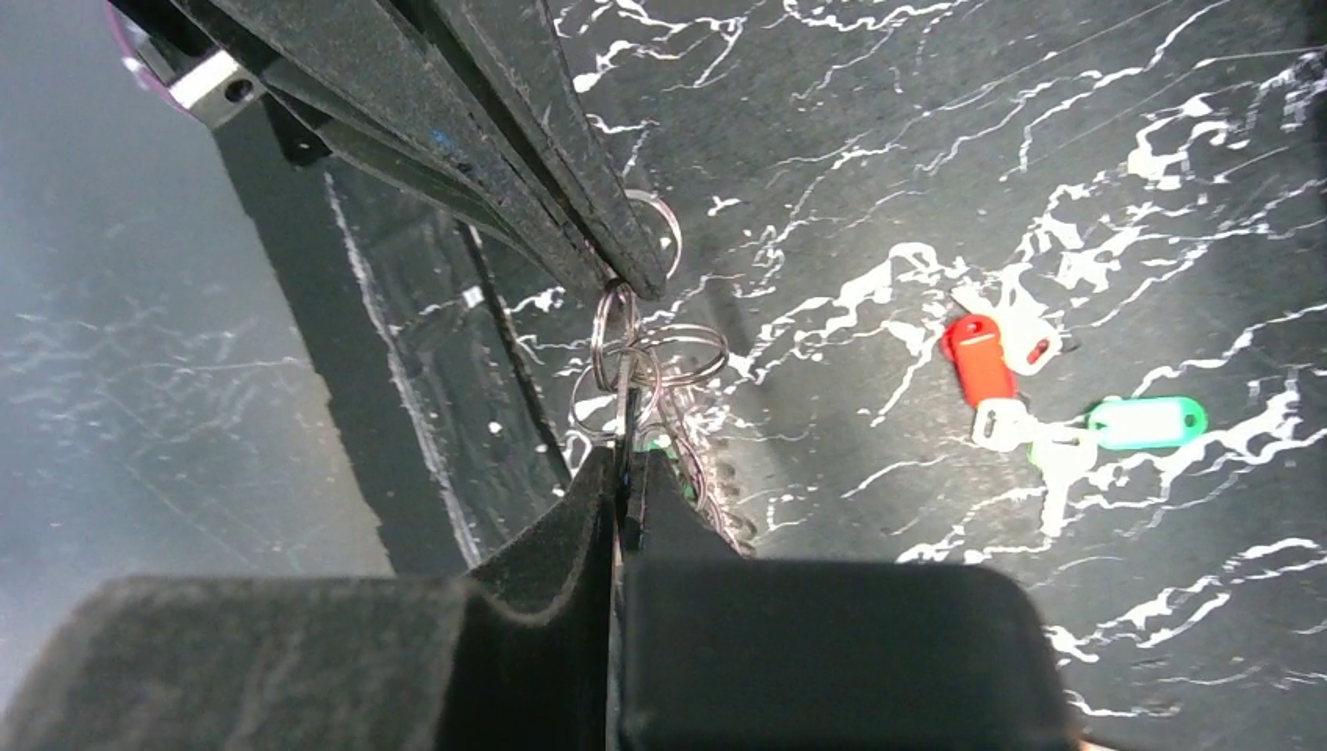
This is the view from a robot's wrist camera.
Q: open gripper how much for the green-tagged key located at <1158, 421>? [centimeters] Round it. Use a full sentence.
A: To fit around the green-tagged key located at <1158, 421>, the fingers should spread 2cm.
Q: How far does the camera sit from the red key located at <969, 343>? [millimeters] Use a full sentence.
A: The red key located at <969, 343> has a depth from the camera of 316mm.
